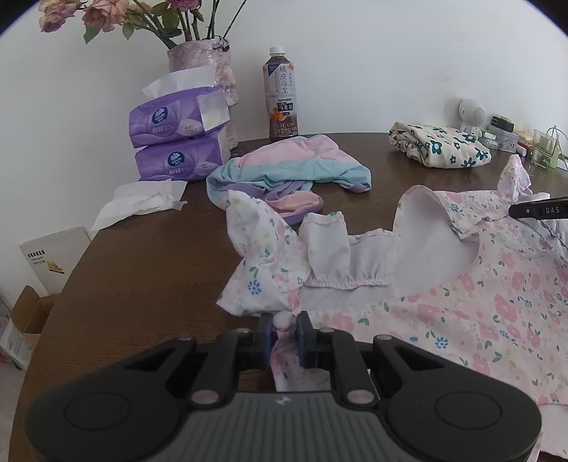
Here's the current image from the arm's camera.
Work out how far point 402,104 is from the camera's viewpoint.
That's 0.540 metres.
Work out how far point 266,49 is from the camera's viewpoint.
That's 0.440 metres.
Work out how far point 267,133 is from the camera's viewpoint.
That's 0.555 metres.
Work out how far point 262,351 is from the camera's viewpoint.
That's 0.094 metres.
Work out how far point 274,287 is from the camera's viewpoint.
That's 0.158 metres.
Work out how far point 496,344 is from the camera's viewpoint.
That's 0.135 metres.
